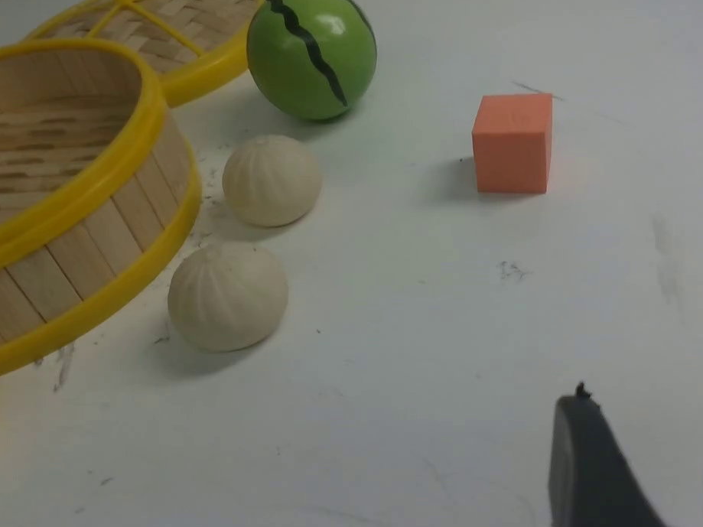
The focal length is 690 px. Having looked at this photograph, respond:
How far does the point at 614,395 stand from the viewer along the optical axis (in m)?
0.24

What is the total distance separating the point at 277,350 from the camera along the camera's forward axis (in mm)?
301

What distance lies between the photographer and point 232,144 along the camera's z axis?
0.44m

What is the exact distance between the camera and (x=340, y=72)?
391 millimetres

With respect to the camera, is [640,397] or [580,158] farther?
[580,158]

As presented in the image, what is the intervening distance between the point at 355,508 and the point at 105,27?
43.5cm

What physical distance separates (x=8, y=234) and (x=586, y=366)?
23.7cm

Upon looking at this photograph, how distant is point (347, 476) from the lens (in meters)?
0.25

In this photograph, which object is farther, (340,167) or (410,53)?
(410,53)

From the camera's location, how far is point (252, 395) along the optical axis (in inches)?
11.26

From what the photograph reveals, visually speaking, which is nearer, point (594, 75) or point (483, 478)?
point (483, 478)

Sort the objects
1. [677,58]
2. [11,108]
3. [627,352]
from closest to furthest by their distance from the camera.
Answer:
[627,352] → [677,58] → [11,108]

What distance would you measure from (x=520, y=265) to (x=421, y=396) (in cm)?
7.9

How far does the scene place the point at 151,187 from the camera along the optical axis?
0.34m

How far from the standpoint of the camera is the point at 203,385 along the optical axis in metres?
0.30

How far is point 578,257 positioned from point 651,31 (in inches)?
7.94

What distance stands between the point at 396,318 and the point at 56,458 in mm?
150

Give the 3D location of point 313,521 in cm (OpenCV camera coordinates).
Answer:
(-1.3, 8.9, 23.8)

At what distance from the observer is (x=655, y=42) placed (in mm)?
409

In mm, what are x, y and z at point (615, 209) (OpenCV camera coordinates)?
(121, -25, 314)

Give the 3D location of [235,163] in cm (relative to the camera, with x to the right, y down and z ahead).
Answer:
(-5.8, -5.0, 35.4)

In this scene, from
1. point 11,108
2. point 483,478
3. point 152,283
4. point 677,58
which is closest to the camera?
point 483,478

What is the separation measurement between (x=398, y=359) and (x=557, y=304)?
0.227ft
